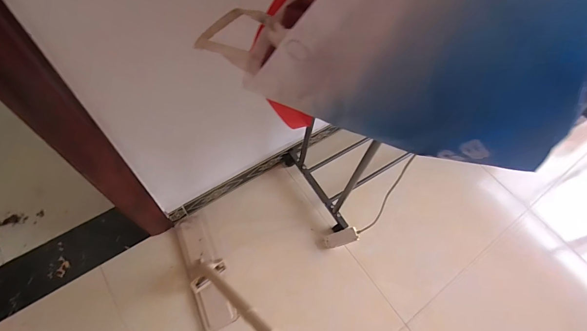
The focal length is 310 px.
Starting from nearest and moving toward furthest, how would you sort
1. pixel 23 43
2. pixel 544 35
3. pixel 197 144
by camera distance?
1. pixel 544 35
2. pixel 23 43
3. pixel 197 144

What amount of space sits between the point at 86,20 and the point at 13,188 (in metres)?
1.06

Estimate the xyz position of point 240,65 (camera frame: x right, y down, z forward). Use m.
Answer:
(-0.062, -0.116, 0.360)

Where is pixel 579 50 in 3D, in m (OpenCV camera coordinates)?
(0.215, -0.086, 0.232)

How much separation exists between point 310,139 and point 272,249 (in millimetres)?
536

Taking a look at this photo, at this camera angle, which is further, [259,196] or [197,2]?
[259,196]

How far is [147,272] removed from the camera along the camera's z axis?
3.715 ft

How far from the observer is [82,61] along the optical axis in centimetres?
62.8

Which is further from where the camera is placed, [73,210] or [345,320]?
[73,210]

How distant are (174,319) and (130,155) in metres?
0.60

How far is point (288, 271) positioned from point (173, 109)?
72.2 cm

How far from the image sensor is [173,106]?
2.925 ft

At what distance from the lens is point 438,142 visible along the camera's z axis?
334mm

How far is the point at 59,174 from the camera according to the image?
1.31m

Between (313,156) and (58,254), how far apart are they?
43.42 inches

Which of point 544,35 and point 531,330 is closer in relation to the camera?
point 544,35

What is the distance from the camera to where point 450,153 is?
0.33 m

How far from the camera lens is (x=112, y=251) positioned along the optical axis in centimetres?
117.8

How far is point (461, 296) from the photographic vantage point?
4.148 ft

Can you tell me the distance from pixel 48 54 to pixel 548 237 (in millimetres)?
1814

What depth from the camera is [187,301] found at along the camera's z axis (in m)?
1.09

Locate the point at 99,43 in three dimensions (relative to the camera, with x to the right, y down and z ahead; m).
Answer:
(-0.409, -0.257, 0.651)

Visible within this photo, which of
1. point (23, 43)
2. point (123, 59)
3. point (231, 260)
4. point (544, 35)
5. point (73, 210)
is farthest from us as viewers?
point (73, 210)
